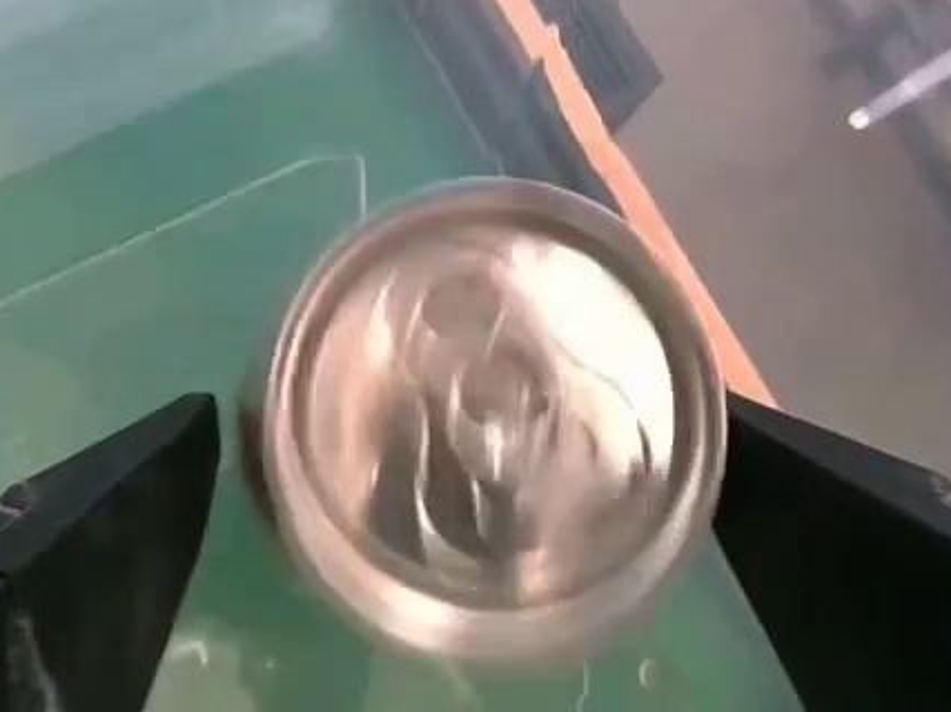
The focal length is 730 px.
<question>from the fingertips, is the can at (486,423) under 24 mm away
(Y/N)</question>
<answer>Y</answer>
